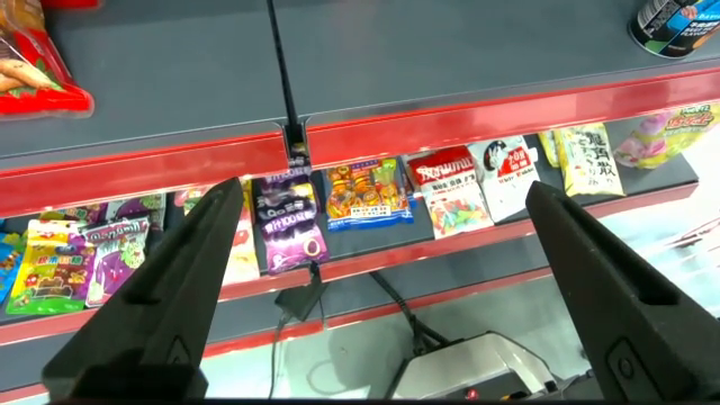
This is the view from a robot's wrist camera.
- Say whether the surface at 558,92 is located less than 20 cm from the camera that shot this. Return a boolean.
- False
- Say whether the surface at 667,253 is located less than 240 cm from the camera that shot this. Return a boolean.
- True
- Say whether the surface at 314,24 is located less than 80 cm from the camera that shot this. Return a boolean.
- True
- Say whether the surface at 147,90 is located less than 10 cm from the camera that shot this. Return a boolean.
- False
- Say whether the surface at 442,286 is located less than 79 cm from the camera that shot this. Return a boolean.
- False
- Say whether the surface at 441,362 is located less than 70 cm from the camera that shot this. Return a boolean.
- False
